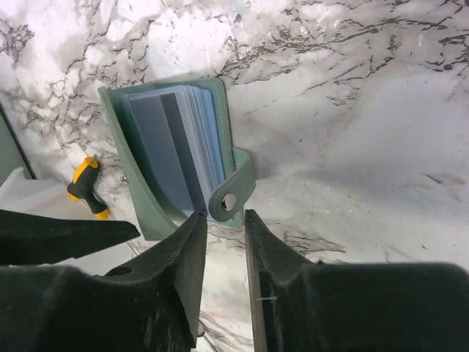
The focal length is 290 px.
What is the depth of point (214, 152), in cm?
17.6
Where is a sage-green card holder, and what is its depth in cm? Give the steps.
Position in the image: (172, 158)
Edge pixels: (124, 172), (231, 139)
Size in the image = √((231 - 124)² + (172 - 139)²) = 112 px
Physical size ≈ 6.9 cm
Distance = focal length × physical size / size in the image = 290 × 6.9 / 112 = 17.9 cm
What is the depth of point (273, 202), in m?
0.185
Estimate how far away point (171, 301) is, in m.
0.072
